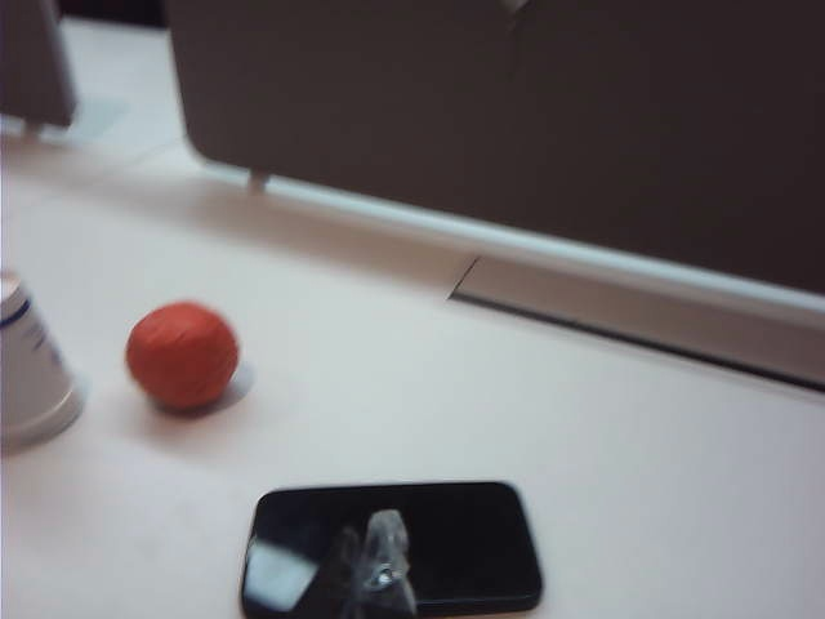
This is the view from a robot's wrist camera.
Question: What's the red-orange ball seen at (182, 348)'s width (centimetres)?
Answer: 7.4 centimetres

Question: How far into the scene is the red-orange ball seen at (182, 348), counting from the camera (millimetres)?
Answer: 398 millimetres

